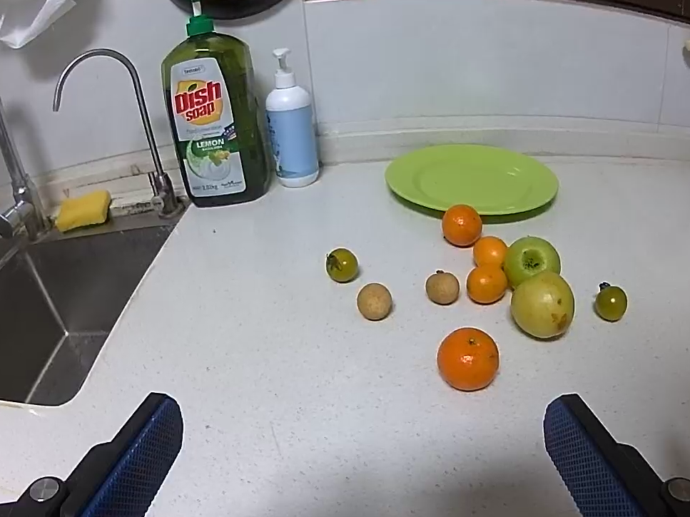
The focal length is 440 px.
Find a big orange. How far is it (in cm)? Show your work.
Position in the image: (469, 356)
Edge pixels: (467, 327), (467, 390)
Size in pixels = 390 - 327 = 63 px
Physical size ≈ 4.2 cm
Depth = focal length * physical size / size in pixels = 440 * 4.2 / 63 = 29.3 cm
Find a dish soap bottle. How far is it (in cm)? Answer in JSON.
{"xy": [207, 73], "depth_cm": 45.7}
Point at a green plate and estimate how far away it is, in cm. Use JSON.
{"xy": [501, 182], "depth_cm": 54.6}
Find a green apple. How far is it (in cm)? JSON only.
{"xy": [532, 256], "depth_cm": 34.2}
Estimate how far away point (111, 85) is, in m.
0.57
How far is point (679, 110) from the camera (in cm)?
59.3
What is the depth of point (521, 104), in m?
0.61
